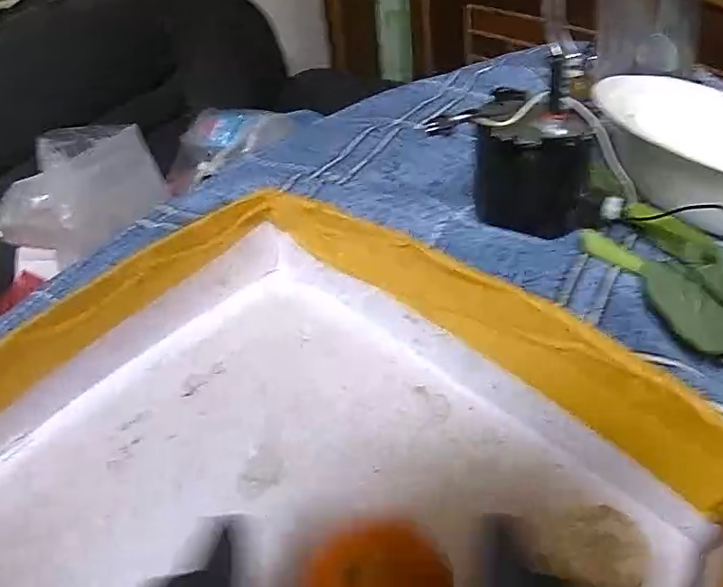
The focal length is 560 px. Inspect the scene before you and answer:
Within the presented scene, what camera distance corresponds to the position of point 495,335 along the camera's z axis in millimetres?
180

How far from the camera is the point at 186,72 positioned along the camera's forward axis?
95.6cm

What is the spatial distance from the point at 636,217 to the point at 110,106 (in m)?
0.890

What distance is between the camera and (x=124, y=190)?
56.3 centimetres

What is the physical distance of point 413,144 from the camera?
340 mm

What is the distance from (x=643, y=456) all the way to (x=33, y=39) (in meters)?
1.010

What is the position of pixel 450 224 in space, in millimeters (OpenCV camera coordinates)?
(43, -34, 269)

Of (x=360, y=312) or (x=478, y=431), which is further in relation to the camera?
(x=360, y=312)

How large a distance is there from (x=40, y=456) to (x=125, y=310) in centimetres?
6.6

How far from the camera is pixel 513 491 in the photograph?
0.159m

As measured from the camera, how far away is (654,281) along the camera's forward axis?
0.213m

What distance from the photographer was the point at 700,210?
24.3 cm

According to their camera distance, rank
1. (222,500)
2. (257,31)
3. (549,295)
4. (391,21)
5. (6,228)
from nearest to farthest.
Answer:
(222,500) → (549,295) → (6,228) → (257,31) → (391,21)

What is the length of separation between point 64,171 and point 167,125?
0.435m

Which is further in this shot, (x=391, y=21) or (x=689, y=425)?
(x=391, y=21)

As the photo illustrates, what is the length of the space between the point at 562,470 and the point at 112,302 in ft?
0.566

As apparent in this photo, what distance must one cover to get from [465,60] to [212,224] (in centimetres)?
93.3

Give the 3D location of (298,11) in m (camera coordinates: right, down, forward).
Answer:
(-0.159, -0.747, 1.322)

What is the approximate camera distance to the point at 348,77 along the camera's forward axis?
44.02 inches

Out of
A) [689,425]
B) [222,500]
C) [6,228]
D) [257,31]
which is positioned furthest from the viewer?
[257,31]

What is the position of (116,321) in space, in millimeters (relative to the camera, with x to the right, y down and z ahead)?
(-96, 9, 204)

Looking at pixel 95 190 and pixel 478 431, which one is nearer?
pixel 478 431

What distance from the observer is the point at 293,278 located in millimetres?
237
